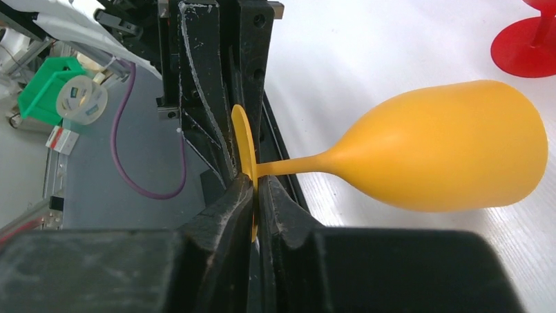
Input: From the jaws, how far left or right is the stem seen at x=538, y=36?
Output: 28.2 cm to the right
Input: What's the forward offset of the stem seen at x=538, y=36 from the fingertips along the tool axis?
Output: 19.4 cm
